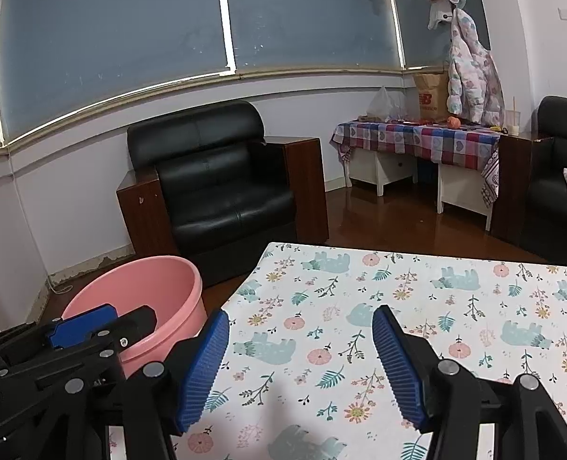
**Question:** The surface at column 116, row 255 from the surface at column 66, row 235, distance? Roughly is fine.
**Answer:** 0.4 m

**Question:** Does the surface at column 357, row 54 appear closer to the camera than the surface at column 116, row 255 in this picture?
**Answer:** Nope

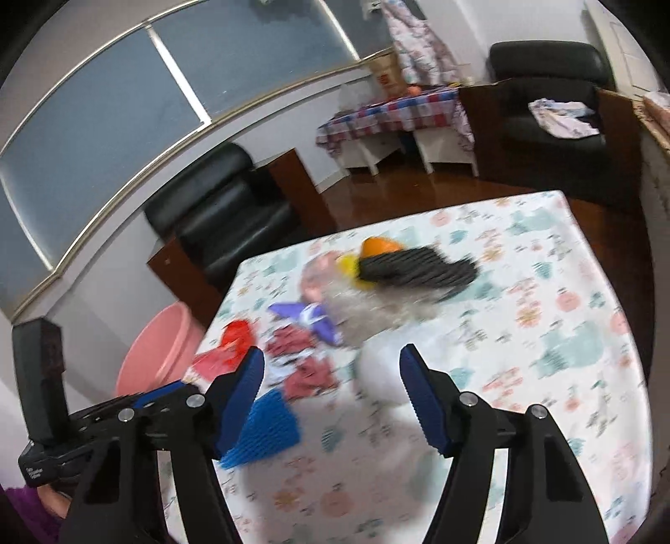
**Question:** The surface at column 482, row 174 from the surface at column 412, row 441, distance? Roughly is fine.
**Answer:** 1.4 m

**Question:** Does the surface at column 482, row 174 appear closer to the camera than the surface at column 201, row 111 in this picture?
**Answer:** Yep

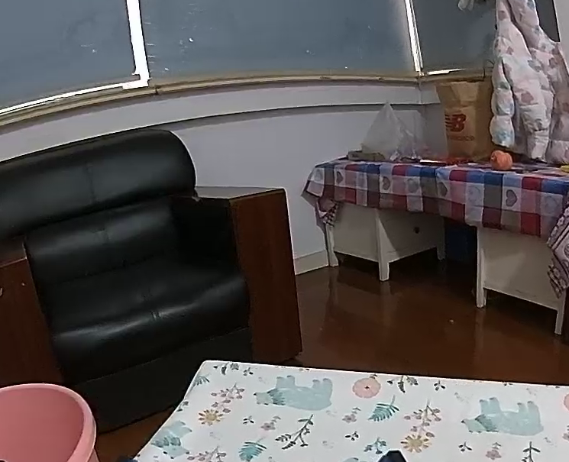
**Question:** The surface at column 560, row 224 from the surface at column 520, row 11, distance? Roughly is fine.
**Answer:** 0.9 m

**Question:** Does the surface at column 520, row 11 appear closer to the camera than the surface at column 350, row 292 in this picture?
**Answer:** Yep

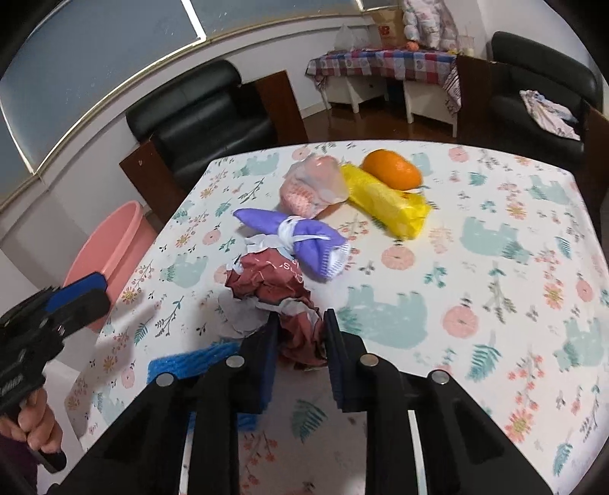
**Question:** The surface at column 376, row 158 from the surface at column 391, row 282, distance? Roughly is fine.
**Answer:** 0.1 m

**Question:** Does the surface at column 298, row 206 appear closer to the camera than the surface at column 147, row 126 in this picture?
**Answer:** Yep

